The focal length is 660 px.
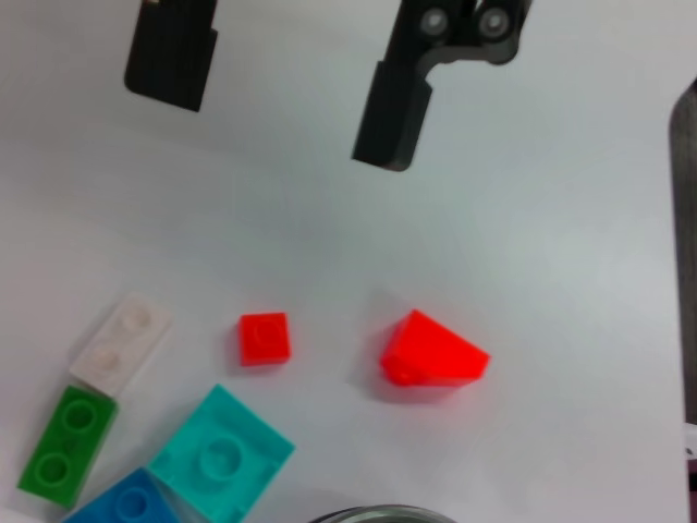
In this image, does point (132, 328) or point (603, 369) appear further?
point (603, 369)

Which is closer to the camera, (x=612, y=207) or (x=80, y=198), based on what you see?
(x=80, y=198)

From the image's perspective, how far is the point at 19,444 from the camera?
7.76 inches

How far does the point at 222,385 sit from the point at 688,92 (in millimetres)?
271

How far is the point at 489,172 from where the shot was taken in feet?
0.916

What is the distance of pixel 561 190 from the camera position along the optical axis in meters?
0.285

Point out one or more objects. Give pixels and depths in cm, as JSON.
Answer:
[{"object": "white block", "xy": [121, 343], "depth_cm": 21.2}, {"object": "green block", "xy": [69, 451], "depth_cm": 19.7}, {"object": "red wedge block", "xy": [435, 353], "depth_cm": 22.9}, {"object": "teal block", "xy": [220, 463], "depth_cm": 20.5}, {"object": "small red block", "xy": [264, 339], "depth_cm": 22.2}]

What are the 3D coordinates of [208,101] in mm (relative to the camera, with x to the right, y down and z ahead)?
(-51, -63, 256)

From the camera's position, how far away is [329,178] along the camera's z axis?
0.845 ft

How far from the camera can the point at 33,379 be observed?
204 mm

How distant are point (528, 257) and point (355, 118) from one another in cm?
9.0

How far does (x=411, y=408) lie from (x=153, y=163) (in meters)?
0.127

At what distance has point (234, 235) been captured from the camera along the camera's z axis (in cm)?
23.8

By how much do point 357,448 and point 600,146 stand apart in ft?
0.582

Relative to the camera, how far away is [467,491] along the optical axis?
22.7cm

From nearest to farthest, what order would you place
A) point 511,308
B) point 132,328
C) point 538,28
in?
point 132,328, point 511,308, point 538,28

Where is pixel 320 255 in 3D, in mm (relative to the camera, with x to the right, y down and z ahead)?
(-8, -4, 245)

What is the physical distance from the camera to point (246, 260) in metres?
0.236
